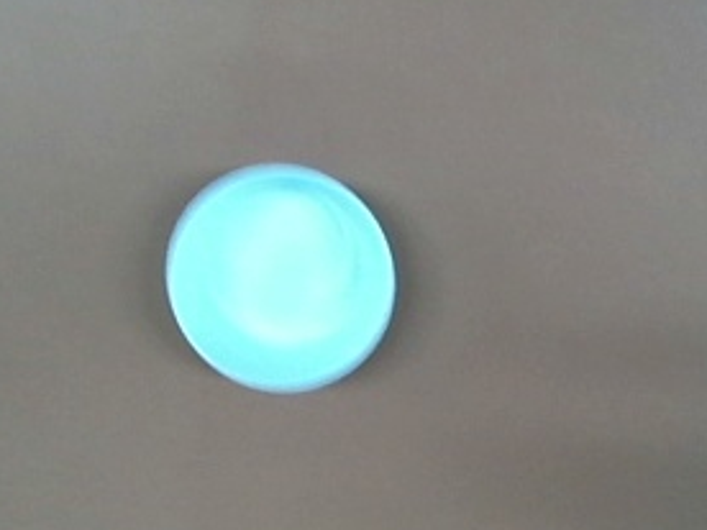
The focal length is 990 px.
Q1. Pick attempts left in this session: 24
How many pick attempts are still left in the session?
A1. 24 attempts

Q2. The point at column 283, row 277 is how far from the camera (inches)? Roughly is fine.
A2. 22

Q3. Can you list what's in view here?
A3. a round cyan object, a grey-brown surface

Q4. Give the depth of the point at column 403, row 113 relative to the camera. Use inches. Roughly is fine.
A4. 22

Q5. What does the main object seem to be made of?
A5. possibly smooth plastic

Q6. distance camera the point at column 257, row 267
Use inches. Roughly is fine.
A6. 22

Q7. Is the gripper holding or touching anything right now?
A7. No gripper fingers are visible, and nothing is seen being held.

